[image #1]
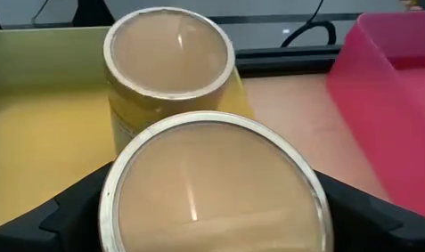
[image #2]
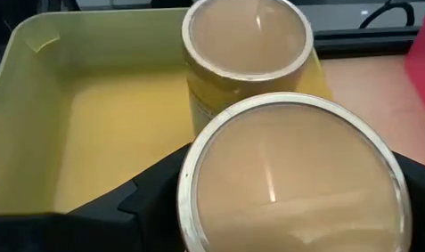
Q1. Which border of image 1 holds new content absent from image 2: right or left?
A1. right

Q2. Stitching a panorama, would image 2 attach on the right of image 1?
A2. no

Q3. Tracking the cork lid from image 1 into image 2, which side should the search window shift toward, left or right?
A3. right

